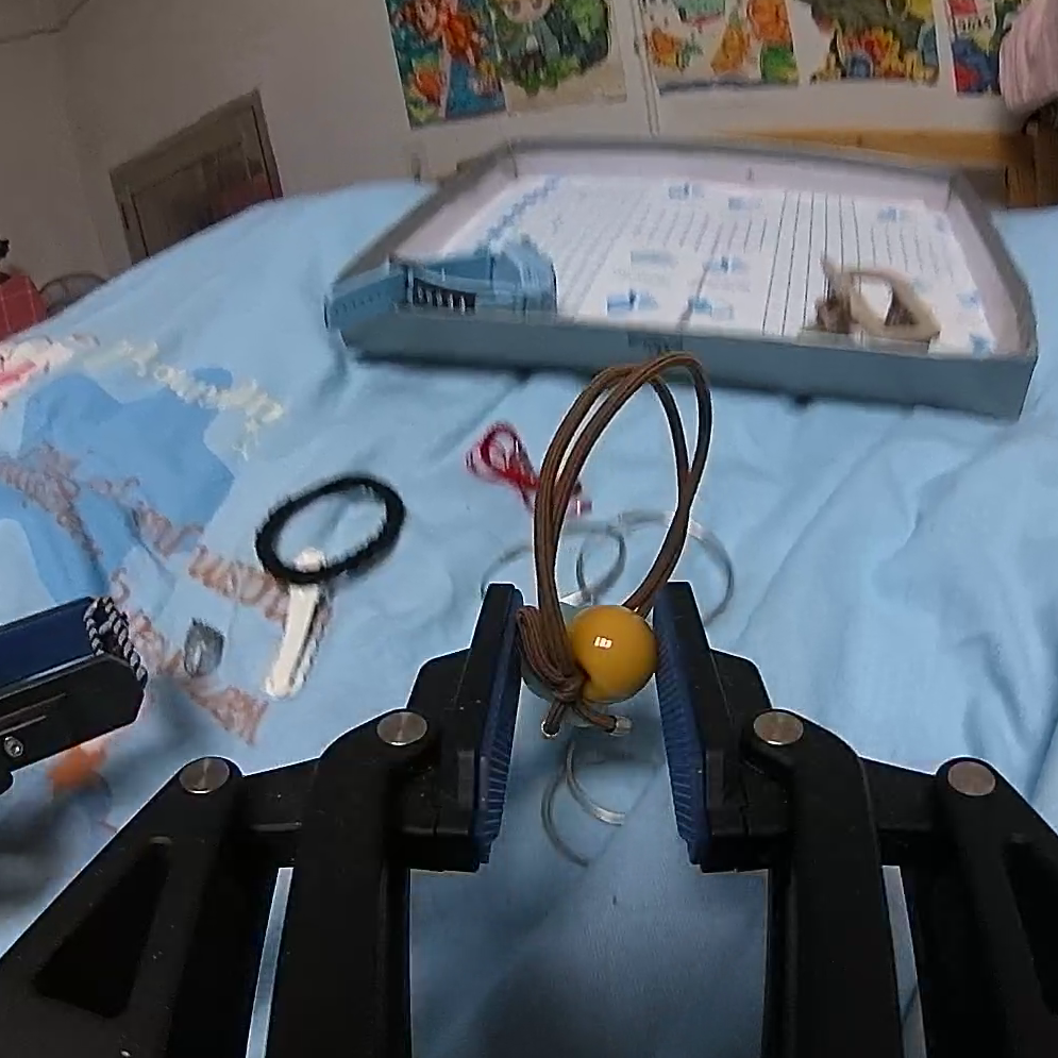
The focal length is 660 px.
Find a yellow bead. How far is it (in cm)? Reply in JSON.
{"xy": [613, 654], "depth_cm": 10.6}
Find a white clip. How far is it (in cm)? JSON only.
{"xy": [299, 641], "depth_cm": 18.2}
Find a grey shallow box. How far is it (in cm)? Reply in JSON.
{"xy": [787, 369], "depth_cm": 25.9}
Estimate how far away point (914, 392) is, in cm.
24.3
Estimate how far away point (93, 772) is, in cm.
12.3
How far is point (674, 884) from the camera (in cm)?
10.1
